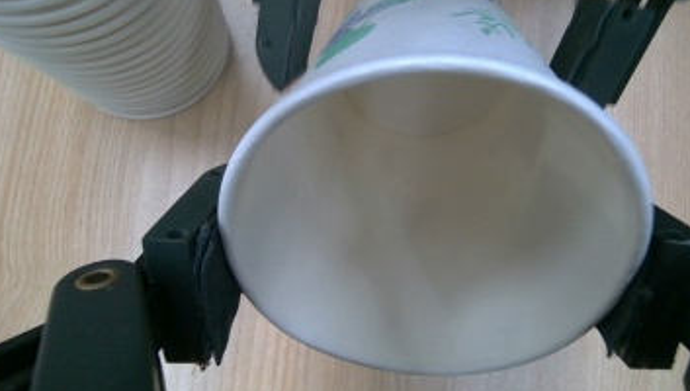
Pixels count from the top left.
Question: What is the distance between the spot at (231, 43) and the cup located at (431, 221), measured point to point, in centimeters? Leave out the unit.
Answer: 13.3

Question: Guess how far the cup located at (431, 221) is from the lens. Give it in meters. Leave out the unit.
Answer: 0.112

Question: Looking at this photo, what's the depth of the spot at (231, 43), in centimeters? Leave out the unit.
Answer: 19.2

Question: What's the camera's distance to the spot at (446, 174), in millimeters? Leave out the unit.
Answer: 123

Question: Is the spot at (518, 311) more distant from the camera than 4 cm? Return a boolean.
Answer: True

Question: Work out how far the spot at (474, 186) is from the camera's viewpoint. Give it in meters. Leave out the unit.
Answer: 0.113

